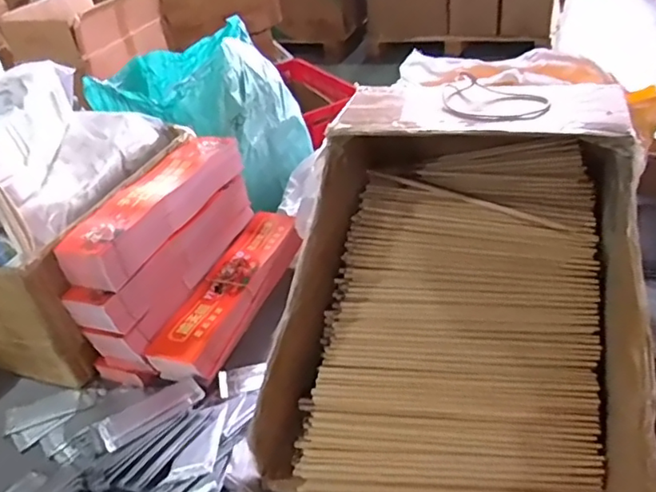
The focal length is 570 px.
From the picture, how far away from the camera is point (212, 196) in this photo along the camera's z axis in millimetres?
877

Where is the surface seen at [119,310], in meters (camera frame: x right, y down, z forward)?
(-0.267, 0.082, 0.726)

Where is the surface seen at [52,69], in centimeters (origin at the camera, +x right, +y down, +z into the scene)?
(-45.1, -28.8, 93.1)

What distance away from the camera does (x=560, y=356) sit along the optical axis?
62.6 centimetres

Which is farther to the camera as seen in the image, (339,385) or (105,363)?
(105,363)

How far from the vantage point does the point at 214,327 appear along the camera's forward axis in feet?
2.550

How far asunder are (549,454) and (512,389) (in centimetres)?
7.3

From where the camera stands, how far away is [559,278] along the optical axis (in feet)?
2.222

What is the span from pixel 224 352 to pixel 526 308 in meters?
0.394

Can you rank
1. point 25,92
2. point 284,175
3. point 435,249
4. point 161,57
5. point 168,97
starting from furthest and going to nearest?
point 161,57 > point 284,175 > point 168,97 > point 25,92 > point 435,249

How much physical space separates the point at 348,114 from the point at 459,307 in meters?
0.284

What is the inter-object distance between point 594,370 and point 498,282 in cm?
14.3

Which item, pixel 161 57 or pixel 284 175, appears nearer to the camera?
pixel 284 175

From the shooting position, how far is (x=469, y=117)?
2.272ft

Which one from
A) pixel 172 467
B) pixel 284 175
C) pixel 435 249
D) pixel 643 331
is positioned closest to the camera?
pixel 643 331

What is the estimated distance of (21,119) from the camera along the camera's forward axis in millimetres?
791

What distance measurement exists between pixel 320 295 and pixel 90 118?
557 mm

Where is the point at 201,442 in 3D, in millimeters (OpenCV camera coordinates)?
(-138, 215, 622)

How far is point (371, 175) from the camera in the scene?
2.760 feet

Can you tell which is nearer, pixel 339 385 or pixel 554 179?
pixel 339 385

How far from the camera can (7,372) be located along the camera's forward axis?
0.825m

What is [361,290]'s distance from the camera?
70.9cm

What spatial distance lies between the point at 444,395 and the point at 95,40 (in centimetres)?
190.6
